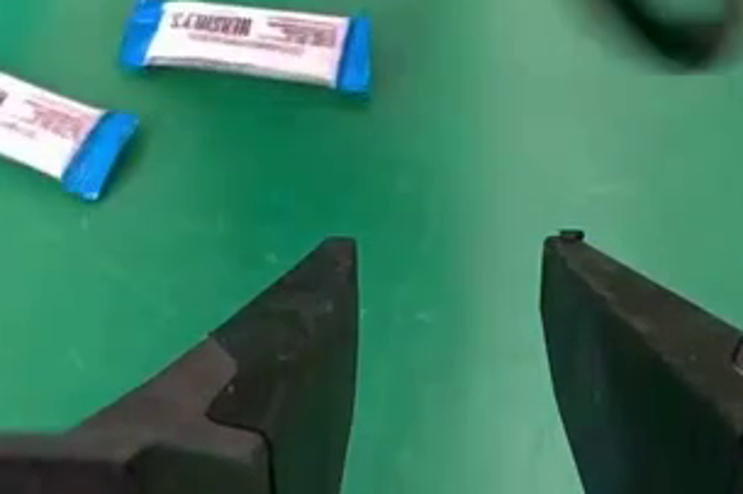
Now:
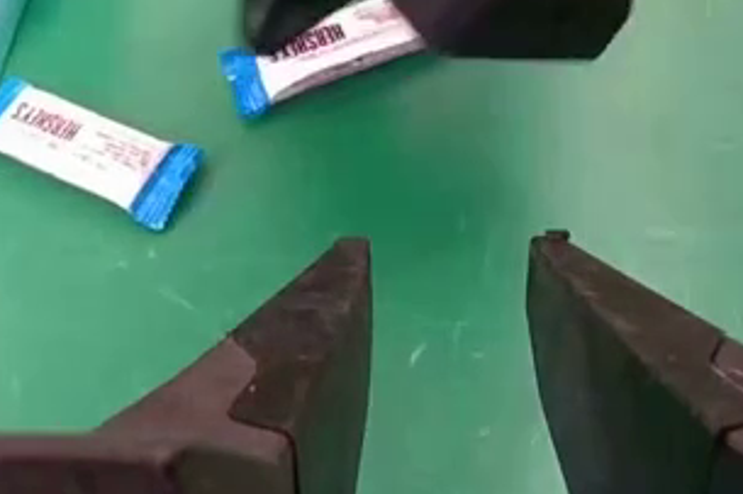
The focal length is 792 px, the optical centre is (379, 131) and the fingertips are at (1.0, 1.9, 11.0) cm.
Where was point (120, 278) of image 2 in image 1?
[55, 253]
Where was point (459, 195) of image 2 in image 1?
[396, 157]
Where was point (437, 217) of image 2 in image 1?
[375, 179]
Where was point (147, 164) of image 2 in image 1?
[78, 132]
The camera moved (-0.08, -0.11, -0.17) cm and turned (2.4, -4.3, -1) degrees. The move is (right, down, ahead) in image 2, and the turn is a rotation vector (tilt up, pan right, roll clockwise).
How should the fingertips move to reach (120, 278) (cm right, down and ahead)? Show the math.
In image 1: (55, 253)
Lens distortion: small
Corrected for the turn = (55, 253) rotated by (-2.4, 4.3, 1) degrees = (118, 278)
Disparity in x = 118 - 120 = -2 px, too small to triangulate
Estimated depth: about 27.0 cm
Right of the camera = (x - centre x) * depth / focal length = (120 - 379) * 27.0 / 792 = -8.8 cm
Down from the camera = (y - centre y) * depth / focal length = (278 - 131) * 27.0 / 792 = 5.0 cm
Offset = (right, down, depth) - fingertips = (-8.8, 5.0, 27.0) - (1.0, 1.9, 11.0) = (-9.8, 3.1, 16.0) cm
Between the fingers? no
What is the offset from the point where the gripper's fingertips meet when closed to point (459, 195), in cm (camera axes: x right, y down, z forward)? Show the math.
In image 1: (396, 157)
Lens distortion: small
Corrected for the turn = (396, 157) rotated by (-2.4, 4.3, 1) degrees = (455, 191)
Disparity in x = 455 - 459 = -4 px, too small to triangulate
Estimated depth: about 27.6 cm
Right of the camera = (x - centre x) * depth / focal length = (459 - 379) * 27.6 / 792 = 2.8 cm
Down from the camera = (y - centre y) * depth / focal length = (195 - 131) * 27.6 / 792 = 2.2 cm
Offset = (right, down, depth) - fingertips = (2.8, 2.2, 27.6) - (1.0, 1.9, 11.0) = (1.8, 0.3, 16.6) cm
Between the fingers? no
